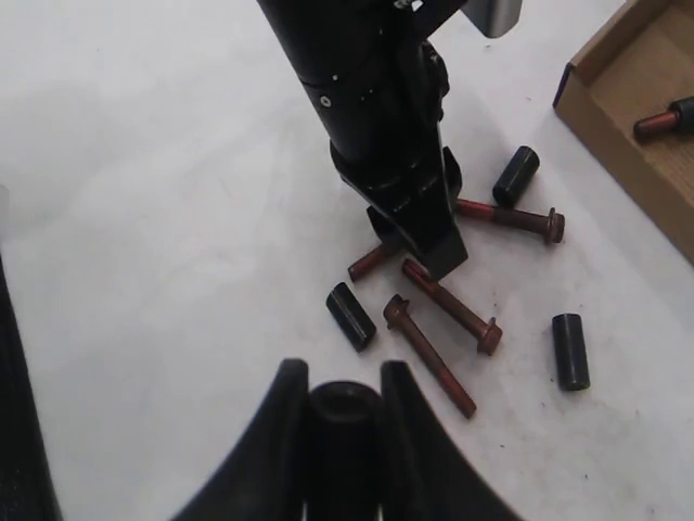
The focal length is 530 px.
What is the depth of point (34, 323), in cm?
34.3
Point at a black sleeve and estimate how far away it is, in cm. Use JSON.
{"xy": [342, 435], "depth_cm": 9.7}
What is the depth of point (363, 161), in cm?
23.4
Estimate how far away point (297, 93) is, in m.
0.38
